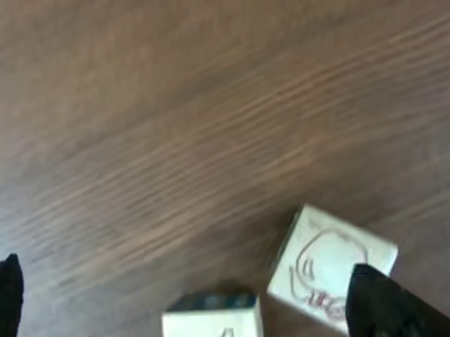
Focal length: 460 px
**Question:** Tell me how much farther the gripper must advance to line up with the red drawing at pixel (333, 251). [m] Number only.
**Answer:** 0.04

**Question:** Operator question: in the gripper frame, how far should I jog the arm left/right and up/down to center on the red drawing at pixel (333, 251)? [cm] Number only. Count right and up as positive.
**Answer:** +4, -2

